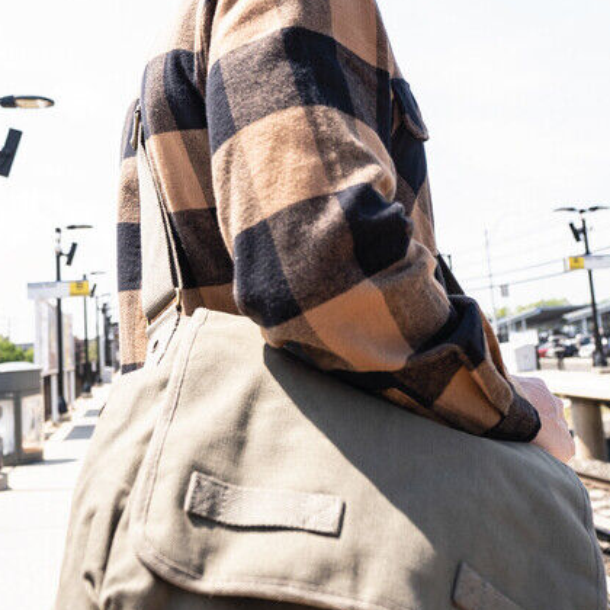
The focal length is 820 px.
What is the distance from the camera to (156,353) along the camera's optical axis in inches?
43.9

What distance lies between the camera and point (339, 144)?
1.00m

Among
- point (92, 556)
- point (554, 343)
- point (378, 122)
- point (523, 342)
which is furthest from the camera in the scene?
point (554, 343)

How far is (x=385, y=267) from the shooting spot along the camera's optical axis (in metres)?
0.97

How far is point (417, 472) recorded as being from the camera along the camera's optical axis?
3.21 feet

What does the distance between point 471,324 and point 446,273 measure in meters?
0.27

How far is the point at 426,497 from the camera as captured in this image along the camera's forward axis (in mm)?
966

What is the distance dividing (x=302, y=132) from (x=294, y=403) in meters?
0.33

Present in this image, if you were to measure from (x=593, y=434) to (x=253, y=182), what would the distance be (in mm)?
21171

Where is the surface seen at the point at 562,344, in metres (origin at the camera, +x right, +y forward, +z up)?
(21.30, 67.08, -3.29)

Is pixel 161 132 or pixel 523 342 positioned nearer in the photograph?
pixel 161 132

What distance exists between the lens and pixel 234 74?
3.49ft

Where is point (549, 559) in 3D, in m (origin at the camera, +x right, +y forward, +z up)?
(0.30, 1.00, -0.31)

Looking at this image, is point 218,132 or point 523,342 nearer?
point 218,132

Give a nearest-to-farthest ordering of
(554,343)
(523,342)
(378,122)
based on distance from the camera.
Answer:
(378,122), (523,342), (554,343)

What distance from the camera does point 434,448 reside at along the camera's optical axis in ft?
3.30

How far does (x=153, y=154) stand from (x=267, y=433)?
47cm

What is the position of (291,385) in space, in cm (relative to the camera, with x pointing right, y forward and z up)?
(-2, 102, -10)

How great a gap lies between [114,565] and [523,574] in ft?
1.53

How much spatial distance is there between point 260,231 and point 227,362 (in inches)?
6.8

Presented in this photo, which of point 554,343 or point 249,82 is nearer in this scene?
point 249,82

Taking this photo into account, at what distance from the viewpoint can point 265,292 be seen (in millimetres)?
973

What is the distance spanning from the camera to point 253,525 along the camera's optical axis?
3.02ft
